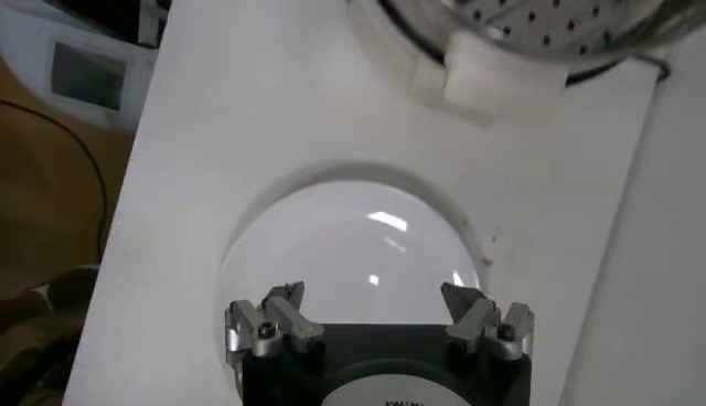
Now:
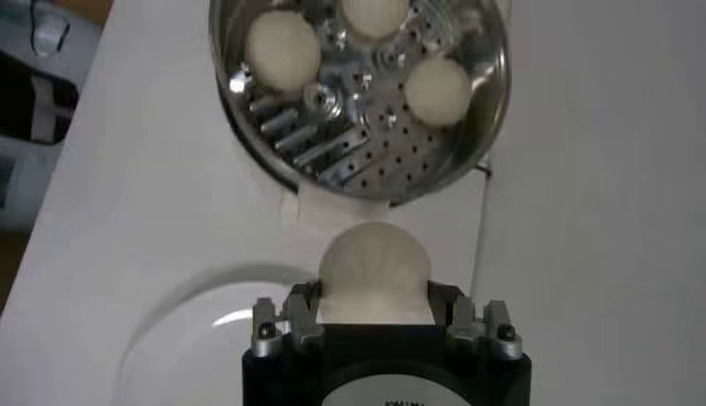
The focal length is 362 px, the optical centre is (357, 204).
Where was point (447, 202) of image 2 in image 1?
[597, 108]
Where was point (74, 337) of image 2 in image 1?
[185, 220]
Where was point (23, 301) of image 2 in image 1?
[140, 179]
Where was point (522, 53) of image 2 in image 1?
out of view
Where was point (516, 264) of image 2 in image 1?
[691, 190]
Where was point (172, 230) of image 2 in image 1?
[277, 118]
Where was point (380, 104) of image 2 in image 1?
out of view
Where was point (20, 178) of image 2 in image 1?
[131, 81]
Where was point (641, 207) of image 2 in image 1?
out of view
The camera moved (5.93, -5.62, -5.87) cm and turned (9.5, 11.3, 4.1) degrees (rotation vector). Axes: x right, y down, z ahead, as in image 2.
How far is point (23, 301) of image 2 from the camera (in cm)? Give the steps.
In image 1: (140, 179)
Lens distortion: small
Without the rotation = (140, 179) rotated by (-9.5, -11.3, -4.1) degrees = (27, 261)
Shift in y = 261 - 301 = -40 px
Pixels from centre = 261 - 204 = 57 px
Depth = (focal length · move down - pixels from centre · move ahead) / shift = (362 · (-5.62) - 57 · (-5.87)) / (-40) = (-2034.44 - (-334.59)) / (-40) = -1699.85 / (-40) = 42.5 cm
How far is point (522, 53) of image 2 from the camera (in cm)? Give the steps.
In image 1: out of view, so can't triangulate
Depth by eye ≈ 65.0 cm
